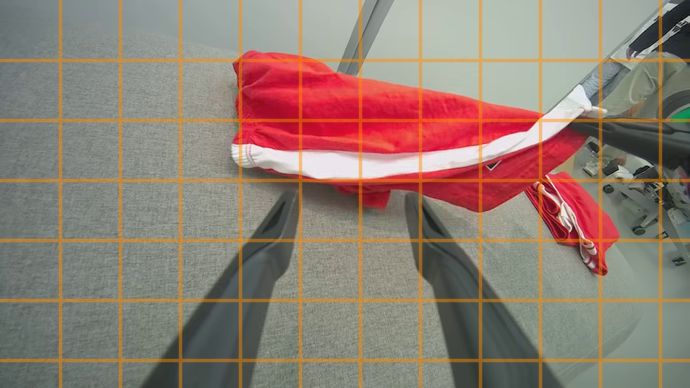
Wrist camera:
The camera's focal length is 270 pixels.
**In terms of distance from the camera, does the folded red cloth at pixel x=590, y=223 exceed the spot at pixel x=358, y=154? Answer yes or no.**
yes

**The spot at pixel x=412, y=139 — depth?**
22.2 cm

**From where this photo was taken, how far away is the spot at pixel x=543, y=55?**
81.8 cm

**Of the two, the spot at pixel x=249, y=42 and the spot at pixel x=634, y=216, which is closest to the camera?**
the spot at pixel x=249, y=42

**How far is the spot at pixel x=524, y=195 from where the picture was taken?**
40.7 cm

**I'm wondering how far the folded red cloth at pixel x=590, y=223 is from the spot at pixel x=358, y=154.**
42.5 cm

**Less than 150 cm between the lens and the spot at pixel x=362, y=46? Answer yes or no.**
yes

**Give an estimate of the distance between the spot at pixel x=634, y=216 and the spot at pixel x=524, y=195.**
209.4 cm

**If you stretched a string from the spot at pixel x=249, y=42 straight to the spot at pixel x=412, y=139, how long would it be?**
51.3 cm

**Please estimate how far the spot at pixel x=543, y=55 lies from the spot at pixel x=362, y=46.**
62.0 cm

